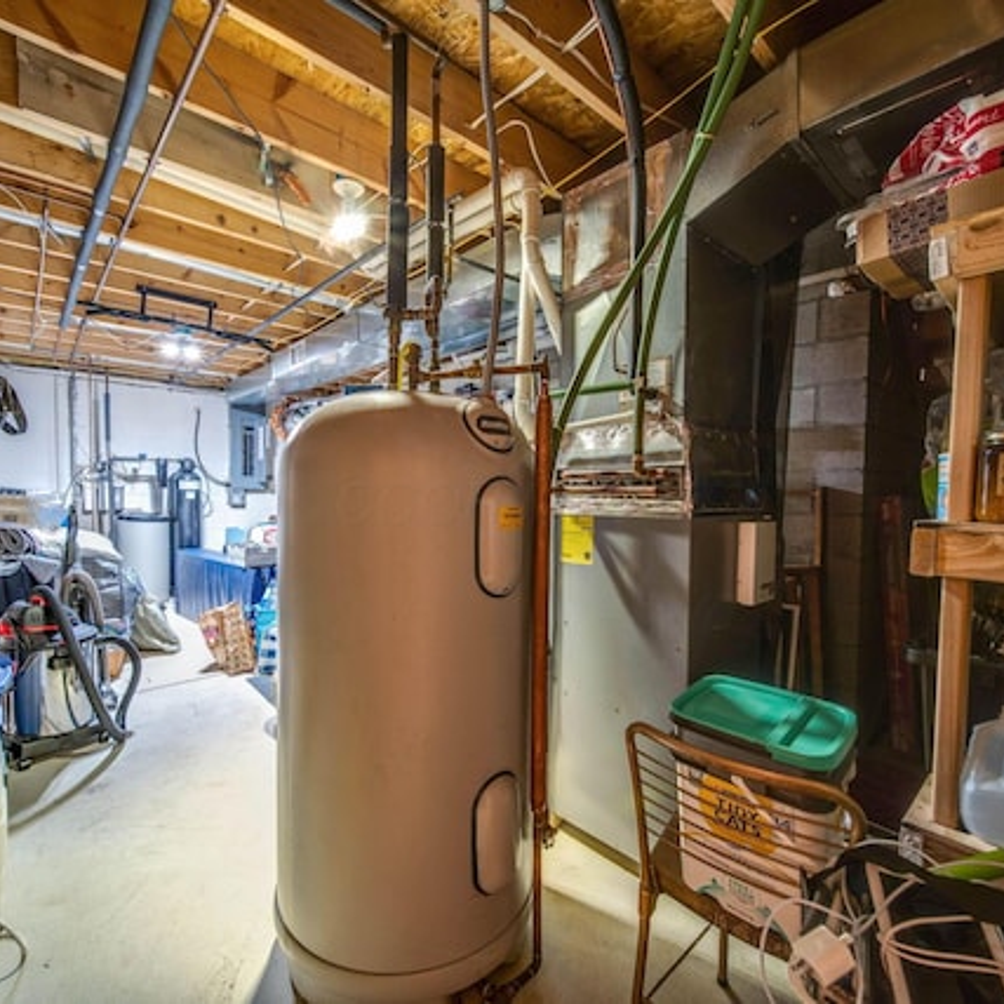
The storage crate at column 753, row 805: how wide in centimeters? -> 29
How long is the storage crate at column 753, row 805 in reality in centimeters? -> 41
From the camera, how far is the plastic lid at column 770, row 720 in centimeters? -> 122
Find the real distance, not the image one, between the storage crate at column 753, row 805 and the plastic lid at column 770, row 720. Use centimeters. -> 20
